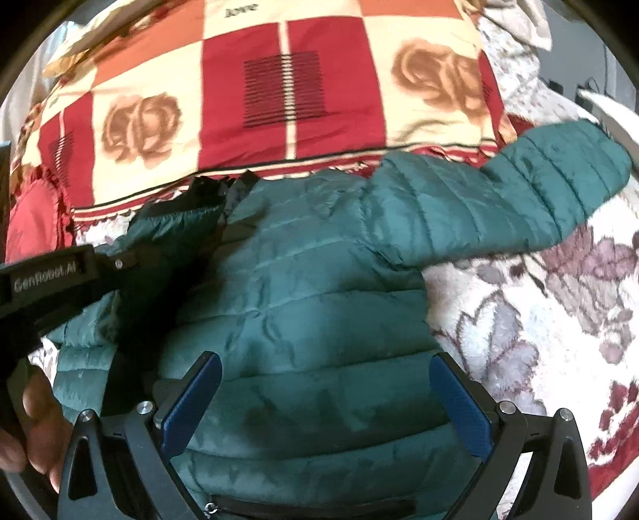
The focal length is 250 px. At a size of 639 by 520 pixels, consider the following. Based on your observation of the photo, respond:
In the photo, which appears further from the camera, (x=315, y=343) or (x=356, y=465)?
(x=315, y=343)

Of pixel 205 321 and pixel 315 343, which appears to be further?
pixel 205 321

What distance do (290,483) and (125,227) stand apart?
46.4 centimetres

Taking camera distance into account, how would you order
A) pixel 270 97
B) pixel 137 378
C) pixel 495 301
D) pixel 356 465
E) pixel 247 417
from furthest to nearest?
pixel 270 97
pixel 495 301
pixel 137 378
pixel 247 417
pixel 356 465

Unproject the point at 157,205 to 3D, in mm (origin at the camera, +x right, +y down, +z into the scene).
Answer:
(-109, -52, 131)

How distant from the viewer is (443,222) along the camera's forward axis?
0.527ft

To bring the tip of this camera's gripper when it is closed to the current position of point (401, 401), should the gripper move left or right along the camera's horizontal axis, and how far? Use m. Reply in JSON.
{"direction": "right", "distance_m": 0.039}

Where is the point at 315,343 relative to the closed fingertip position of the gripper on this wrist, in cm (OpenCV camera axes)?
(-0.5, -0.2, 1.0)

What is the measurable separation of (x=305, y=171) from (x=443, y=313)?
10.42 inches

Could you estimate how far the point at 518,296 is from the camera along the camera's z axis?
0.532ft

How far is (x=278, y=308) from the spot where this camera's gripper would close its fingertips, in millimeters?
48

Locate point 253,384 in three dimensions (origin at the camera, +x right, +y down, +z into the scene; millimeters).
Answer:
(-39, 57, 129)

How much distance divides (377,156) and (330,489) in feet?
1.176

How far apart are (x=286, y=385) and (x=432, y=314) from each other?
0.114 metres

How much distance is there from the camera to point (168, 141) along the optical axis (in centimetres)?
28.6

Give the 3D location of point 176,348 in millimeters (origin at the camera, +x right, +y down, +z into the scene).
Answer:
(-107, 48, 156)

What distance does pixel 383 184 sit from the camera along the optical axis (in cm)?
18.9

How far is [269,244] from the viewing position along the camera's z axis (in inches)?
8.55

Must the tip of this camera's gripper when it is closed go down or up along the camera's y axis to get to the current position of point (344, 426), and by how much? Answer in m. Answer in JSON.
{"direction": "down", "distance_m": 0.033}

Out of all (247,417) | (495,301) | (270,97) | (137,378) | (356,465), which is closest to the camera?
(356,465)

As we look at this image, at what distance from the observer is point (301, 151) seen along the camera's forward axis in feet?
1.019

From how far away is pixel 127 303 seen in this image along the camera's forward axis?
0.124m

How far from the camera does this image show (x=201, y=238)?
0.553 ft

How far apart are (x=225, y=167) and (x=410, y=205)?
27.3 cm

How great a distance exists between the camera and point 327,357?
13.2 cm

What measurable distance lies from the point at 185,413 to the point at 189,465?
0.251ft
